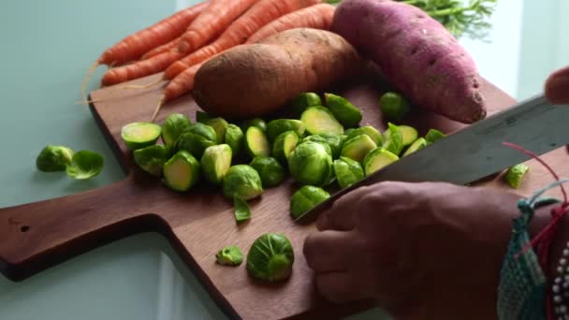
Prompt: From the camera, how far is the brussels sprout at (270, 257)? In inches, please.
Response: I'd say 29.0 in.

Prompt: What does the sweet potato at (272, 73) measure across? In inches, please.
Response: The sweet potato at (272, 73): about 2.1 in.

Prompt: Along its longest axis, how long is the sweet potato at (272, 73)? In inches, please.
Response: Estimated 5.1 in.

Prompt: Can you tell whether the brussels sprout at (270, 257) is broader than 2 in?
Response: No.

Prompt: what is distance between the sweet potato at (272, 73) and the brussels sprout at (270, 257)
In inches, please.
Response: Around 7.4 in, point to point.

